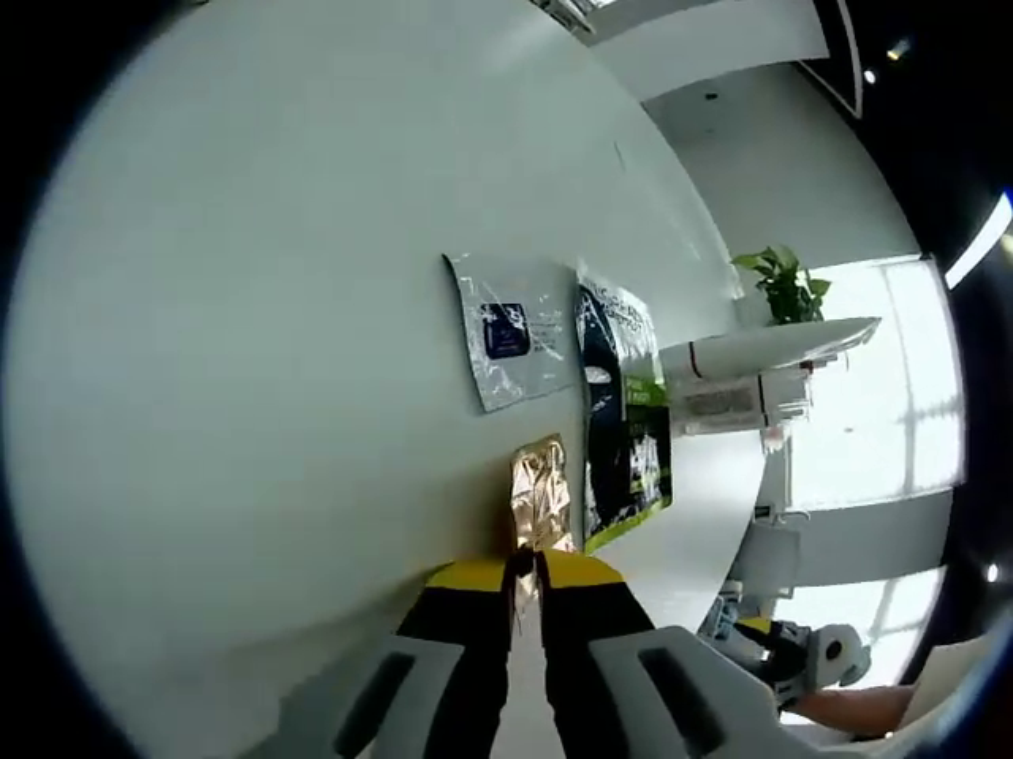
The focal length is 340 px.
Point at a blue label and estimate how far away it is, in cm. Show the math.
Pixel: (510, 329)
Edges: (502, 304), (509, 357)
Size in pixels = √((509 − 502)² + (357 − 304)²) = 53 px
True size ≈ 2.3 cm
Distance = focal length × true size / size in pixels = 340 × 2.3 / 53 = 14.8 cm
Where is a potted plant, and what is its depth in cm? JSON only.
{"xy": [784, 285], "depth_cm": 77.1}
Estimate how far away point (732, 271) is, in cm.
111.2
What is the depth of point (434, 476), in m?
0.106
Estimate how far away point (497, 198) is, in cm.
14.4
